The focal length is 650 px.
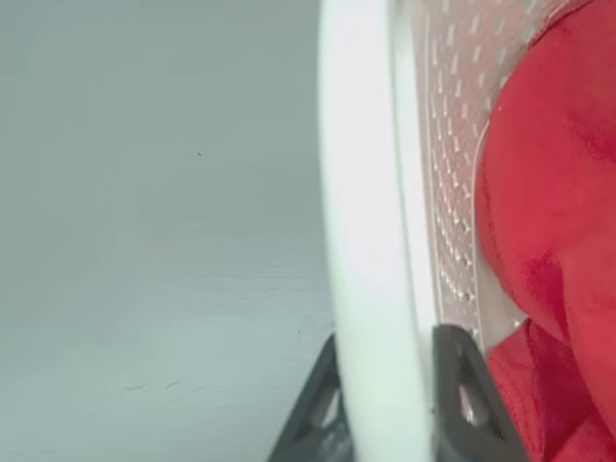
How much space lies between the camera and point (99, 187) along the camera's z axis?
376 mm

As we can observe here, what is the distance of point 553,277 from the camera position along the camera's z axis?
0.554 feet

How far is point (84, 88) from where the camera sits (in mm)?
388

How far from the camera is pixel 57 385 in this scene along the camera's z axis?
0.352 m

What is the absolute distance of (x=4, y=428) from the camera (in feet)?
1.140

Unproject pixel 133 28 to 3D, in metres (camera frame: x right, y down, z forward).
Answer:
(-0.095, -0.112, 0.394)

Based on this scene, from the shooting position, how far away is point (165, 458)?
0.340 m

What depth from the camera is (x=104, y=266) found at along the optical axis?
1.201ft

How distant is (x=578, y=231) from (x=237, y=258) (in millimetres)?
221

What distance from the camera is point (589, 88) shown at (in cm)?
17.2

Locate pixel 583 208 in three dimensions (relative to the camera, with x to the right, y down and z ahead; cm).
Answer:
(7.5, -0.7, 17.0)

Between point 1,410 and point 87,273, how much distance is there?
3.32 inches

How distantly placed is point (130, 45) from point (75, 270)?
0.130 meters

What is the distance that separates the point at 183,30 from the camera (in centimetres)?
39.1

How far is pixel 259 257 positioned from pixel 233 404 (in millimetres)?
81

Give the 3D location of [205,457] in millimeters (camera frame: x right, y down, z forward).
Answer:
(-54, 120, 339)
